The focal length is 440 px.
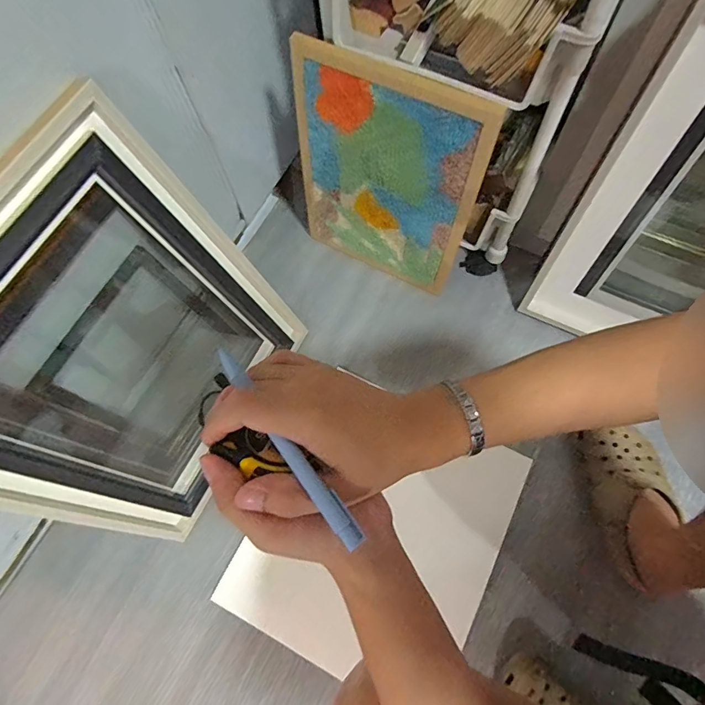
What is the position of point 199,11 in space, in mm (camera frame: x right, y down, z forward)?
(-192, -428, 556)

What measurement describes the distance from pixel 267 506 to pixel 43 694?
27.04 inches

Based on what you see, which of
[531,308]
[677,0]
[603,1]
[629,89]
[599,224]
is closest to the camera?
[603,1]

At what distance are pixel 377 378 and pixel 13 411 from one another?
0.504 m

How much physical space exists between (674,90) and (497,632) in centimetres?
73.0

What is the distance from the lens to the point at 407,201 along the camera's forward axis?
656 millimetres

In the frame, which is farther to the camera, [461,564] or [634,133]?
[461,564]

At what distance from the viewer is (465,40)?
18.52 inches

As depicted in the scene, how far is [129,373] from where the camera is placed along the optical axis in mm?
1196

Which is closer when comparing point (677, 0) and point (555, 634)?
point (677, 0)

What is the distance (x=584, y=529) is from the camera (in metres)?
0.664

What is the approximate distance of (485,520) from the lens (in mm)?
690

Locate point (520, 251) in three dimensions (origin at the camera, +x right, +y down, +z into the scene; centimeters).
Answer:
(32.0, -19.2, 84.6)

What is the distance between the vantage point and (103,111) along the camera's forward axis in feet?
1.434

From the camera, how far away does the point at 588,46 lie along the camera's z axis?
42.5cm

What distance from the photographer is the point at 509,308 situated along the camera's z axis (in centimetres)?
79.8

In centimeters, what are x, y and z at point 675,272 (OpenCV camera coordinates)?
(54.2, -13.4, 74.3)

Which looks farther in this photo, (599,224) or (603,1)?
(599,224)

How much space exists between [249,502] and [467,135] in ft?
1.580

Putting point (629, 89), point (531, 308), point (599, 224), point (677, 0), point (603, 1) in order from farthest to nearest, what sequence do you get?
point (531, 308) > point (599, 224) > point (629, 89) > point (677, 0) > point (603, 1)

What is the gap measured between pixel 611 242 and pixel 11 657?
108.8 centimetres

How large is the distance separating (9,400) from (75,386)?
2.123 feet

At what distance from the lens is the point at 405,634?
0.266 m
